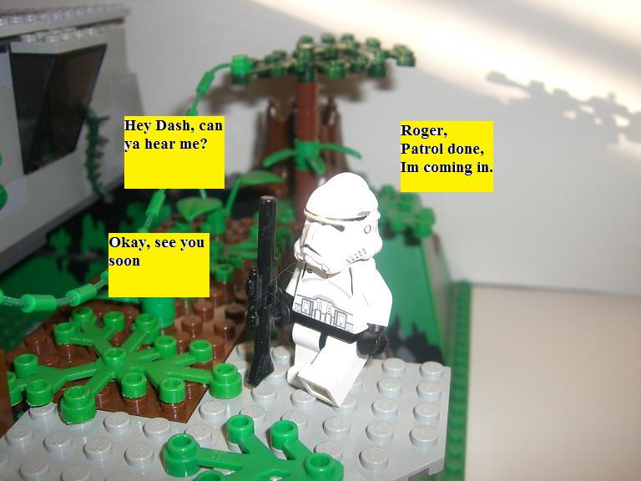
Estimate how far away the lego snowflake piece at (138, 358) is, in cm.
14.4
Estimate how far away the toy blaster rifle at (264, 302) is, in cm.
13.6
